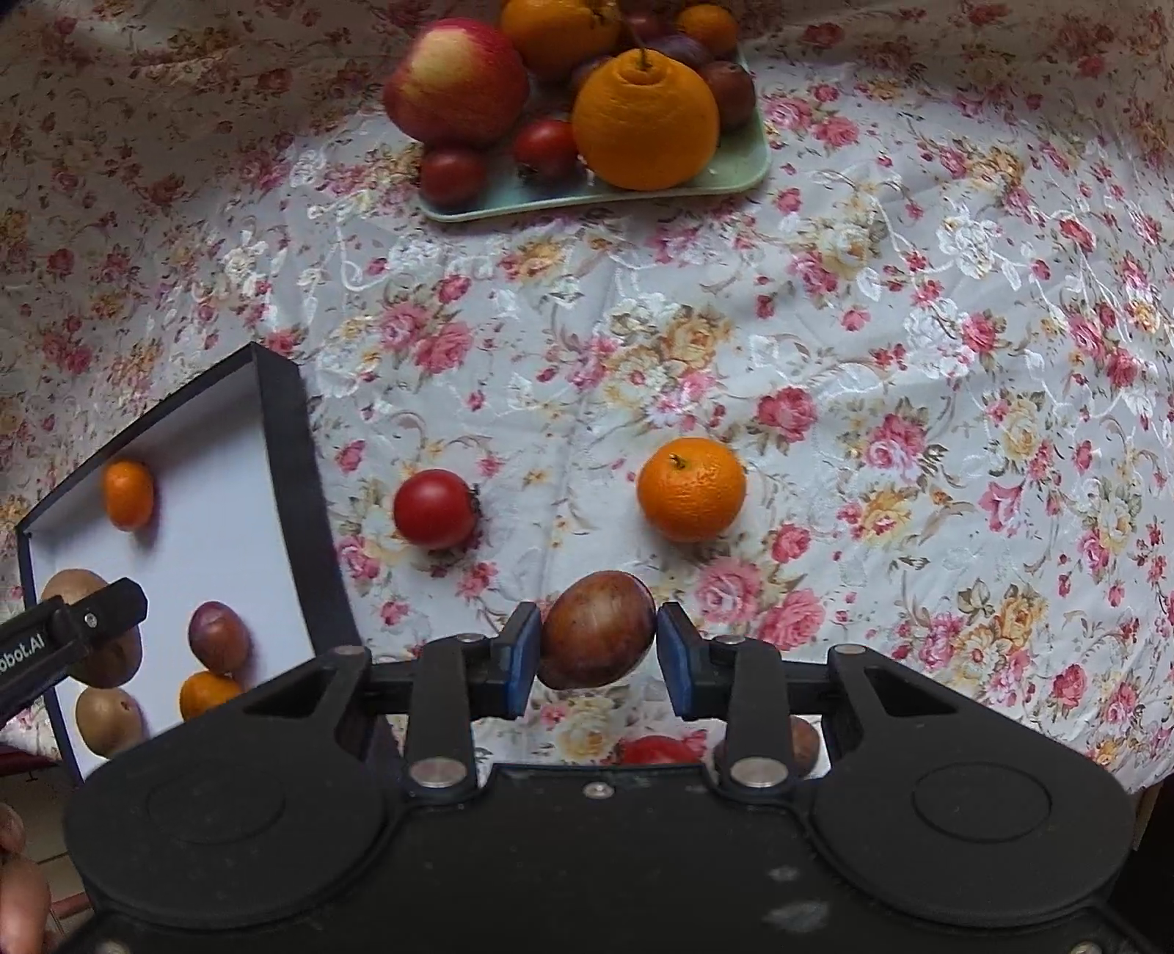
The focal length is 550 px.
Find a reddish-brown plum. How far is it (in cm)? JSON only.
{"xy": [599, 632], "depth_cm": 12.4}
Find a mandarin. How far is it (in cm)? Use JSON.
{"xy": [692, 490], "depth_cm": 19.3}
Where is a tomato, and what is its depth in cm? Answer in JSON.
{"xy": [435, 508], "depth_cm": 20.9}
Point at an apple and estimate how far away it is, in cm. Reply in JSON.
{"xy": [456, 81], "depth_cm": 19.8}
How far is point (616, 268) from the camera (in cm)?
23.8
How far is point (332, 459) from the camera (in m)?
0.244
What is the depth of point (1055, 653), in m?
0.187
